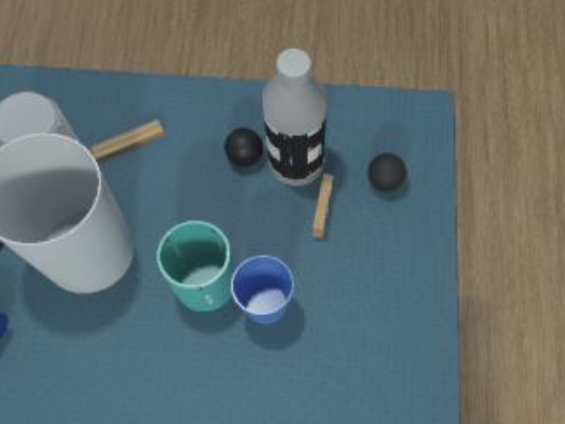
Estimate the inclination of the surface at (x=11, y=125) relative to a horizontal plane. 0°
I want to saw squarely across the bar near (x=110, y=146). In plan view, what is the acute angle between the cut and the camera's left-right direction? 68°
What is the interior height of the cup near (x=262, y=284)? 0.06 metres
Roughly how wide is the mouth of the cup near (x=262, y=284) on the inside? 0.06 metres
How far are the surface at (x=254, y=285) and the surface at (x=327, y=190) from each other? 0.13 metres
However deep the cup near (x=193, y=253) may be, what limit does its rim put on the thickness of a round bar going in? 0.06 metres
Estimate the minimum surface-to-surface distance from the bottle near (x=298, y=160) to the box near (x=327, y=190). 0.01 metres
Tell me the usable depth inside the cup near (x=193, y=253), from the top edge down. 0.08 metres
